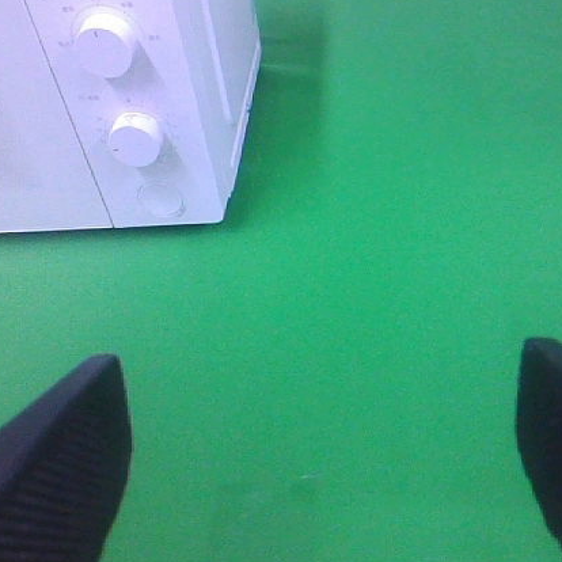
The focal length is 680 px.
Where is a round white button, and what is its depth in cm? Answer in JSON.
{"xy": [135, 140], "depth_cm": 47.0}
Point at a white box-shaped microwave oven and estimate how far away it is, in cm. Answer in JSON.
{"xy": [68, 59], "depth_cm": 44.6}
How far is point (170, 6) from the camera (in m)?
0.419
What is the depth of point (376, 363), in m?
0.450
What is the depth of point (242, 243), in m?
0.536
